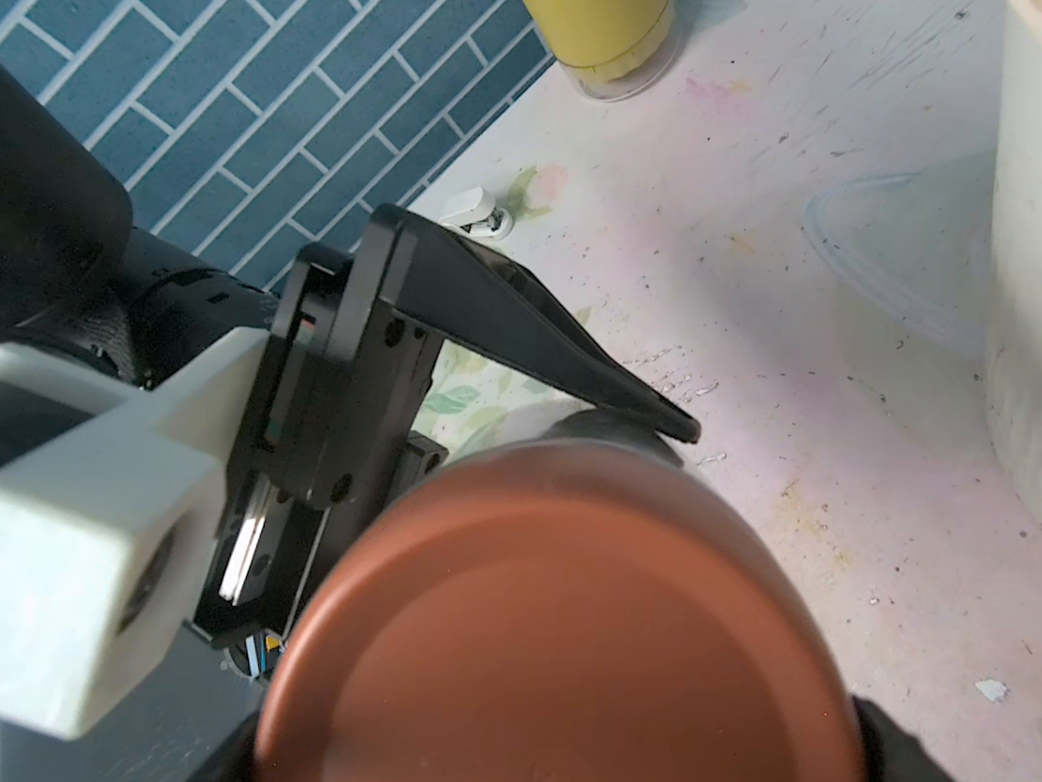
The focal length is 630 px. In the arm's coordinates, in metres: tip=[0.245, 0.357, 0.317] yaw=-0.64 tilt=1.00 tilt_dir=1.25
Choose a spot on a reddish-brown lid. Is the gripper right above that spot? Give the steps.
Reddish-brown lid: at (557, 719)
Spot straight below the gripper: (548, 732)
Offset right in the image ≈ 0.011 m
Offset up in the image ≈ 0.002 m
Image right, in the arm's axes = (cos(yaw), sin(yaw)) = (cos(-0.64), sin(-0.64)) = (0.802, -0.597)
Image up, in the arm's axes = (-sin(yaw), cos(yaw)) = (0.597, 0.802)
Move = offset right × image right + offset up × image up = 0.011 × (0.802, -0.597) + 0.002 × (0.597, 0.802) = (0.010, -0.005) m
Target = tip + move = (0.245, 0.357) + (0.010, -0.005) = (0.255, 0.352) m
Distance to move = √(0.010² + (-0.005)²) = 0.011 m
Lined up (within 0.02 m)? 0.011 < 0.02, so yes
